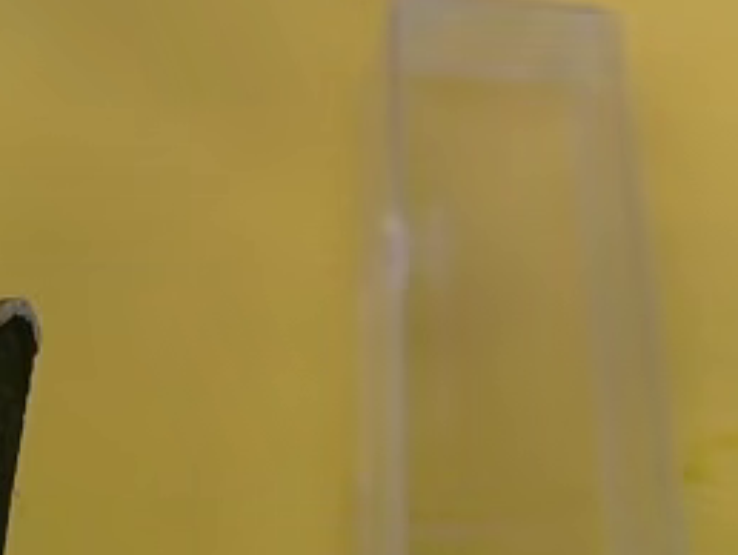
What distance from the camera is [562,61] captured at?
0.193 meters

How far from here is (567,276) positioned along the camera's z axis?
170 millimetres

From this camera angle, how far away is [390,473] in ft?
0.489

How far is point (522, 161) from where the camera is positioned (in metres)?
0.181

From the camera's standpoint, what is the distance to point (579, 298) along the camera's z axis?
168mm

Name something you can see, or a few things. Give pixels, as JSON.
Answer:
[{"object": "clear cover", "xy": [519, 304]}]

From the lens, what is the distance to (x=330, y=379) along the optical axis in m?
0.157

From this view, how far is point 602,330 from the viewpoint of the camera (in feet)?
0.543

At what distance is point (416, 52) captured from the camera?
0.621 feet
